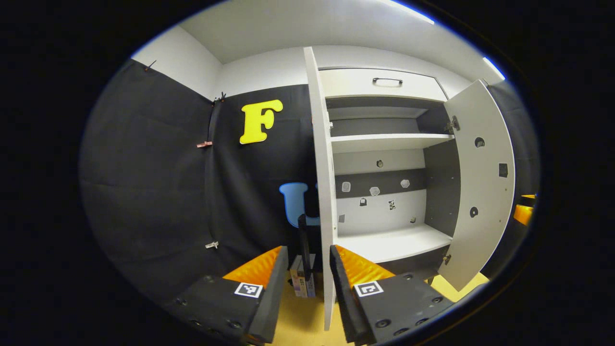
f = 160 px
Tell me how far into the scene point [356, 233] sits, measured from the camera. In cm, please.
around 71 cm
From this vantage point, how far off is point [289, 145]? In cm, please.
around 69 cm
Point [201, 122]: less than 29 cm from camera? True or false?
false
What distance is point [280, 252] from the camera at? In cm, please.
around 13 cm
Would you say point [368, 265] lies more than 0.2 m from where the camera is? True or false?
false
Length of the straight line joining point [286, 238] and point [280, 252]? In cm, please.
around 65 cm
